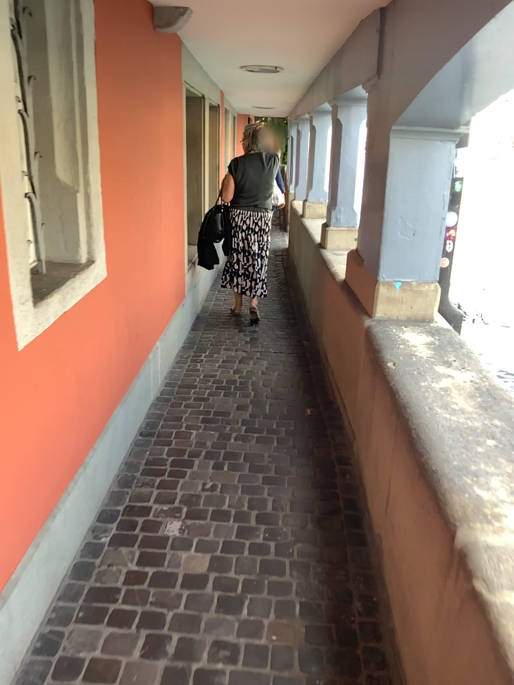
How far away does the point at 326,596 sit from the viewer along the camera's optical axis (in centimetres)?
193

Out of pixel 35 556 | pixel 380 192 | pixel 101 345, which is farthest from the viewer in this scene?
pixel 380 192

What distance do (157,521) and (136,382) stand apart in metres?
0.89

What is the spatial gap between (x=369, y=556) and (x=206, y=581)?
0.60 m

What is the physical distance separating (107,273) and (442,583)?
1.74 metres

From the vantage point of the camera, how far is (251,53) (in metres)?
4.13

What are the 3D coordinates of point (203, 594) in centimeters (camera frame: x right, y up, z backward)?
(-18, -87, -191)

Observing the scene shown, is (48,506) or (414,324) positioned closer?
(48,506)

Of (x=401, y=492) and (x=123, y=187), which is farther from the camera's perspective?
(x=123, y=187)

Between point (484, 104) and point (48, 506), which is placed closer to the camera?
point (48, 506)

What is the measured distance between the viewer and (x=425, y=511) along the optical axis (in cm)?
147

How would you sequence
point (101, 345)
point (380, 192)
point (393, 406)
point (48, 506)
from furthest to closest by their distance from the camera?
1. point (380, 192)
2. point (101, 345)
3. point (393, 406)
4. point (48, 506)

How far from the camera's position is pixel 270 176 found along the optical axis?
4.71 m

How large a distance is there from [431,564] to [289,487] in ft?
3.93

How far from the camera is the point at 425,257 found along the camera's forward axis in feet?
8.81

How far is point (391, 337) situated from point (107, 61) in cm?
165

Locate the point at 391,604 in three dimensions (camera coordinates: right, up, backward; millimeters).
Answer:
(415, -829, -1745)

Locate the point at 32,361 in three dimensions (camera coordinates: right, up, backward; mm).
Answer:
(-650, -76, -1649)

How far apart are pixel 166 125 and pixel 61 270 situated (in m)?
1.55

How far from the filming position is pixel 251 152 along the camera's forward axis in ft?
15.3

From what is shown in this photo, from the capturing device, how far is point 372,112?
2.54m

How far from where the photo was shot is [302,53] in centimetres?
407

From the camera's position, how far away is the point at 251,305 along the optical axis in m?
4.84
